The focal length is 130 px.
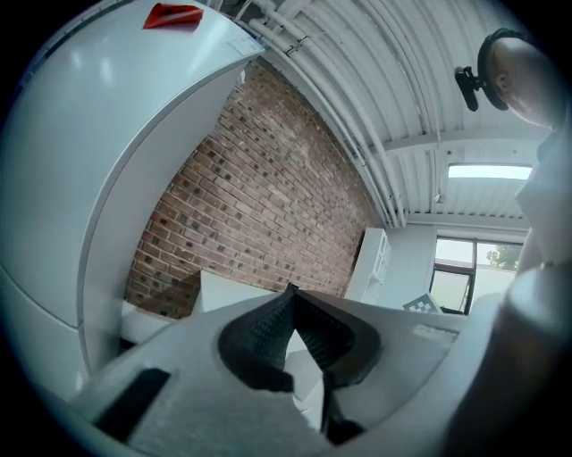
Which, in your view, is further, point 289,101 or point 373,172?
point 373,172

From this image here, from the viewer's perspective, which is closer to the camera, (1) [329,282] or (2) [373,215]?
(1) [329,282]

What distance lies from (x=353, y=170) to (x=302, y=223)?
1199 mm

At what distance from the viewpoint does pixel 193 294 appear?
676 millimetres

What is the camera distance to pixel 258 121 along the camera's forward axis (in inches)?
33.76

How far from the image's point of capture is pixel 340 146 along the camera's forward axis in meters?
1.485

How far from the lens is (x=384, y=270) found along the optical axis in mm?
2010

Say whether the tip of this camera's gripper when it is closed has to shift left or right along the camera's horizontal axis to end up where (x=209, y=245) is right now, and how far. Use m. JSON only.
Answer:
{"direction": "left", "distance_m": 0.497}

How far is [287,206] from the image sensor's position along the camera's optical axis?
1.073 metres

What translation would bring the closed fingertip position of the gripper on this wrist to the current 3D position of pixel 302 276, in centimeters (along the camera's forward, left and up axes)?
(111.2, -11.0, -43.1)

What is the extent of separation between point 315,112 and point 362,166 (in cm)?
94.7

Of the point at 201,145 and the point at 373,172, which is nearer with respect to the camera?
the point at 201,145

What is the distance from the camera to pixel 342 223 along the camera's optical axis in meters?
1.571

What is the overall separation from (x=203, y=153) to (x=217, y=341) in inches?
36.85

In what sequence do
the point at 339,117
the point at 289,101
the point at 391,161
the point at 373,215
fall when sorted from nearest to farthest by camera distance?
the point at 289,101 < the point at 339,117 < the point at 391,161 < the point at 373,215

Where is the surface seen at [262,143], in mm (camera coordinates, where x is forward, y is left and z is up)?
(898, 206, 612)

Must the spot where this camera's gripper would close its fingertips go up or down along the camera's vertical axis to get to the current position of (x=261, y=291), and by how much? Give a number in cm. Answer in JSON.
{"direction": "down", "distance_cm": 42.6}

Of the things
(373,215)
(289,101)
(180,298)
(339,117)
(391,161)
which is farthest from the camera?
(373,215)

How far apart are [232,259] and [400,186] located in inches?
109.42

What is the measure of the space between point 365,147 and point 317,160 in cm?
67.6

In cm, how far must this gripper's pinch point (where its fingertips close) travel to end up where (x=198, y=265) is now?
83.5

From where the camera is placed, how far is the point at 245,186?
85.5 cm

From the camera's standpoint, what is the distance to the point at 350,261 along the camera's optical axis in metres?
1.772

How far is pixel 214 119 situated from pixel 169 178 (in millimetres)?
364

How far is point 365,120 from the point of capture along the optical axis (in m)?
1.048

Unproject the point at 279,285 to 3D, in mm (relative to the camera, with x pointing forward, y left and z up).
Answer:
(1069, 90, -505)

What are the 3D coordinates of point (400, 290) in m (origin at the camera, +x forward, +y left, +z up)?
(1.915, -2.038, -1.207)
